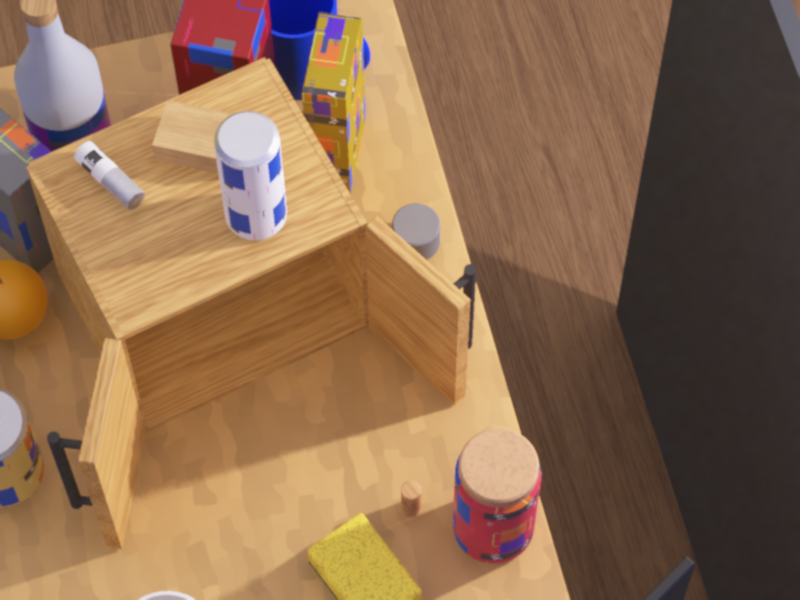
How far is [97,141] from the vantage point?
6.600ft

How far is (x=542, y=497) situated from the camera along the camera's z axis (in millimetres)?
3075

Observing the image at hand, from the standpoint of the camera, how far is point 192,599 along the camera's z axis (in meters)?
1.937

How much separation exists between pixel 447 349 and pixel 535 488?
161 millimetres

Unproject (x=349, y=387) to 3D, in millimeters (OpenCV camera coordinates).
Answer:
(-47, 81, 2127)

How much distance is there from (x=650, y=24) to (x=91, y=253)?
162.4 cm

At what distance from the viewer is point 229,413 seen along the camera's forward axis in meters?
2.116

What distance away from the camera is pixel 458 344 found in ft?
6.563

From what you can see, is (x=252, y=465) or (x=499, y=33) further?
(x=499, y=33)

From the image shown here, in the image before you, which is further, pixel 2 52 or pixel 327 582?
pixel 2 52

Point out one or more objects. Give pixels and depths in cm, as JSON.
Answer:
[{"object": "cylinder", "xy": [418, 228], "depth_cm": 216.0}, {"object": "bottle", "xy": [57, 81], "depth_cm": 202.7}]

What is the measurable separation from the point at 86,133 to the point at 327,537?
43.0 cm

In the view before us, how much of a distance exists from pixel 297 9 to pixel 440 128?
108.1cm

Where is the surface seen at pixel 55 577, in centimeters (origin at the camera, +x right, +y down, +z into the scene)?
(-30.7, 24.7, 204.6)

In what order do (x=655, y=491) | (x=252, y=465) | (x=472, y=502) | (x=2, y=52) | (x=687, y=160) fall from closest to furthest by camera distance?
1. (x=472, y=502)
2. (x=252, y=465)
3. (x=687, y=160)
4. (x=655, y=491)
5. (x=2, y=52)

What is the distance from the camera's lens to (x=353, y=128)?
2159 millimetres

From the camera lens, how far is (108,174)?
197.3 centimetres

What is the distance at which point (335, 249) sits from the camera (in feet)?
6.951
